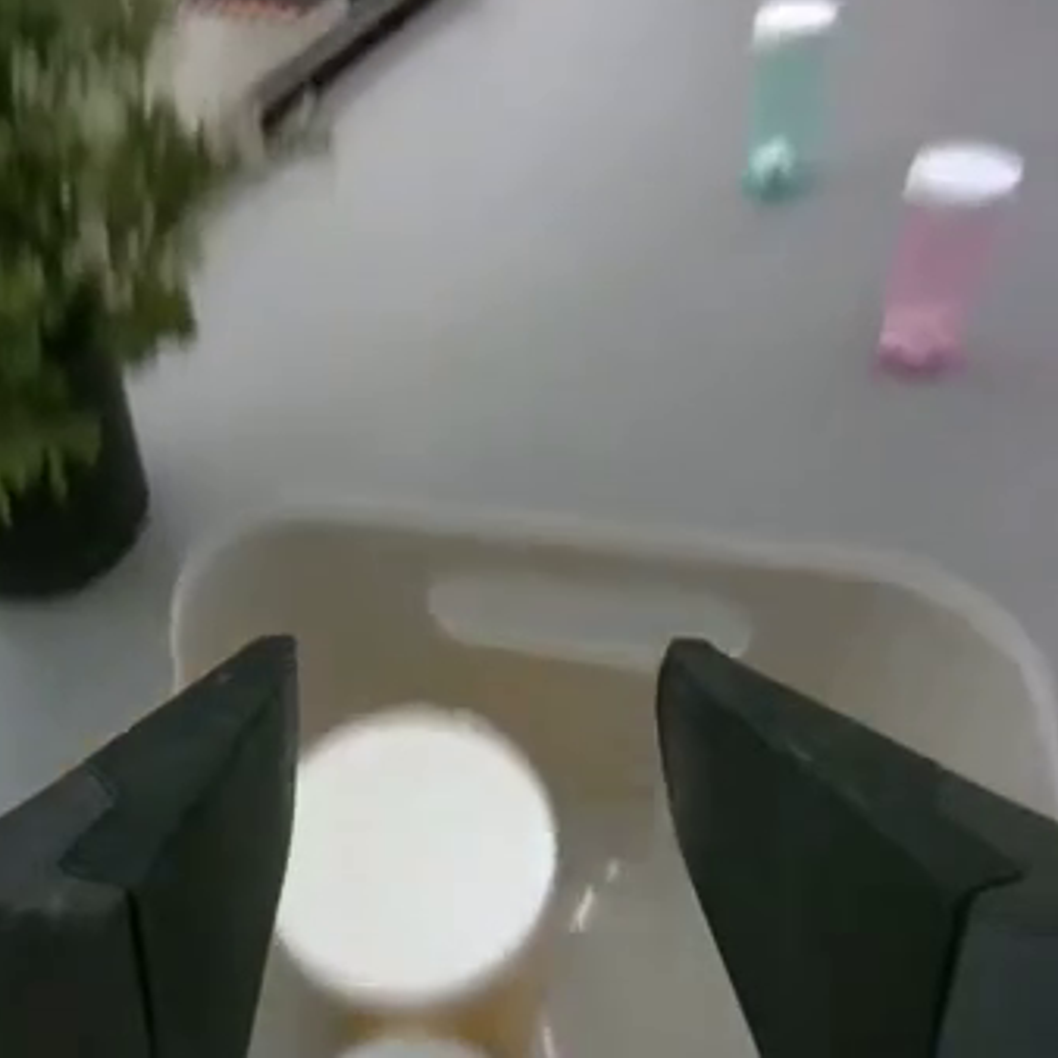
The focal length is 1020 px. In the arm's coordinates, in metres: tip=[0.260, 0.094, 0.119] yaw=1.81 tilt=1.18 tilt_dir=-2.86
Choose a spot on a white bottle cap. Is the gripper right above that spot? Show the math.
White bottle cap: at (411, 852)
Spot straight below the gripper: (502, 931)
Error right in the picture ≈ -0.014 m
Error up in the picture ≈ 0.014 m
Picture right, in the arm's axes = (cos(yaw), sin(yaw)) = (cos(1.81), sin(1.81)) = (-0.237, 0.972)
Picture up, in the arm's axes = (-sin(yaw), cos(yaw)) = (-0.972, -0.237)
Move = error right × picture right + error up × picture up = -0.014 × (-0.237, 0.972) + 0.014 × (-0.972, -0.237) = (-0.010, -0.017) m
New position = tip + move = (0.260, 0.094) + (-0.010, -0.017) = (0.250, 0.077) m
Length of the move = √((-0.010)² + (-0.017)²) = 0.01972 m
Lined up (within 0.02 m)? 0.01972 < 0.02, so yes
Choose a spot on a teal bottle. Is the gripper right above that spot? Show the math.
Teal bottle: at (790, 89)
Spot straight below the gripper: (502, 931)
Error right in the picture ≈ 0.128 m
Error up in the picture ≈ 0.301 m
Picture right, in the arm's axes = (cos(yaw), sin(yaw)) = (cos(1.81), sin(1.81)) = (-0.237, 0.972)
Picture up, in the arm's axes = (-sin(yaw), cos(yaw)) = (-0.972, -0.237)
Move = error right × picture right + error up × picture up = 0.128 × (-0.237, 0.972) + 0.301 × (-0.972, -0.237) = (-0.323, 0.053) m
New position = tip + move = (0.260, 0.094) + (-0.323, 0.053) = (-0.063, 0.147) m
Length of the move = √((-0.323)² + 0.053²) = 0.327 m
Lined up (within 0.02 m)? 0.327 ≥ 0.02, so no
